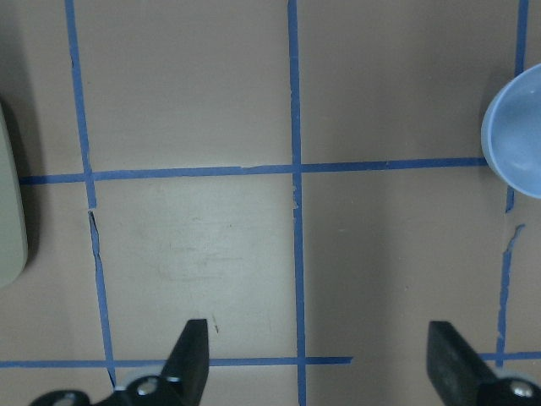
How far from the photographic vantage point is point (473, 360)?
4.63 inches

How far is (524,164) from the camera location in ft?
1.412

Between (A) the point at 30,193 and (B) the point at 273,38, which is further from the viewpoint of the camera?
(A) the point at 30,193

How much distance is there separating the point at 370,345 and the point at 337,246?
134 millimetres

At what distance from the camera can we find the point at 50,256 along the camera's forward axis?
483mm

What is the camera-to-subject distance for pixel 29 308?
1.629ft

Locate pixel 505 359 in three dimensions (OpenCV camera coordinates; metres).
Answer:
(0.287, 0.190, 0.480)

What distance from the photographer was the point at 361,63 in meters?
0.428

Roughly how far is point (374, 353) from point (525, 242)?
22.0cm

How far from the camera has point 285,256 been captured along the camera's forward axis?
0.470 meters

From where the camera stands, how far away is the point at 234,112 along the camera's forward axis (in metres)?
0.443

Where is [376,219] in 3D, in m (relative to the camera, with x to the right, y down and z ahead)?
(0.121, 0.017, 0.457)

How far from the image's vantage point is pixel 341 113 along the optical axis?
438 mm

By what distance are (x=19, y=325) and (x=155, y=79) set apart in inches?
14.08

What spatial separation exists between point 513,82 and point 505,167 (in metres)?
0.099

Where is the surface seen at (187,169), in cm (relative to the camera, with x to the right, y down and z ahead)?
(-9.9, -4.1, 45.6)

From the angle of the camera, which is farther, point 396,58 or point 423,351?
point 423,351

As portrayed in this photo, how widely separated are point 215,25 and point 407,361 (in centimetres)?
45.6

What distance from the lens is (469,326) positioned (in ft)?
1.557

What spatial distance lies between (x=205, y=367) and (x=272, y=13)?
386 mm
